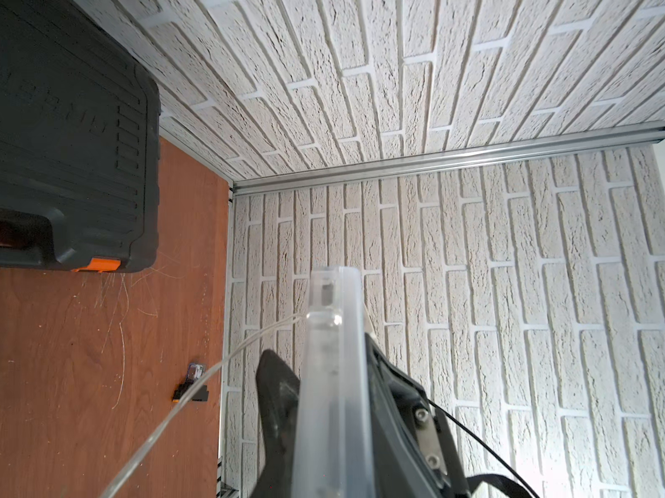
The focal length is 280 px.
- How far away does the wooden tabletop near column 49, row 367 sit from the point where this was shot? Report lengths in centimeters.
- It's roughly 33.6 centimeters from the lens.
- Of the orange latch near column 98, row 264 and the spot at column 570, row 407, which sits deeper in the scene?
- My answer is the spot at column 570, row 407.
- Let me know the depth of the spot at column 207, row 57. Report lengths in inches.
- Roughly 15.7 inches from the viewpoint.
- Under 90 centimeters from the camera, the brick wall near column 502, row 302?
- Yes
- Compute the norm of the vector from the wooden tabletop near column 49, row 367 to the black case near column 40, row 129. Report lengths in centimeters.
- ~25.6 centimeters
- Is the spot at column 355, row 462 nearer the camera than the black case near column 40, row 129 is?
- Yes
